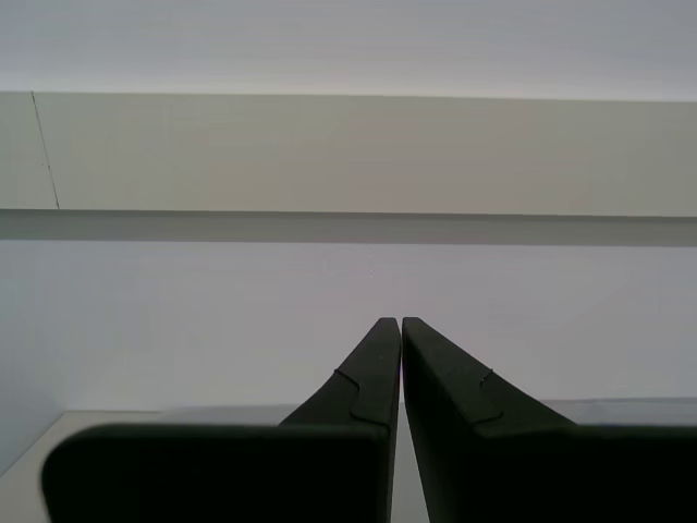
Between the spot at pixel [502, 287] and the spot at pixel [370, 24], the more distant from the lens is the spot at pixel [502, 287].
For the spot at pixel [431, 92] versus the spot at pixel [256, 264], the deeper object is the spot at pixel [256, 264].
The spot at pixel [54, 403] has a depth from the camera of 59 centimeters.
The camera sees the spot at pixel [281, 376] at a depth of 58 centimeters.
The spot at pixel [88, 126] and the spot at pixel [502, 287] sit about 50 centimeters from each other.
The spot at pixel [88, 126] lies at roughly 43 centimeters from the camera.
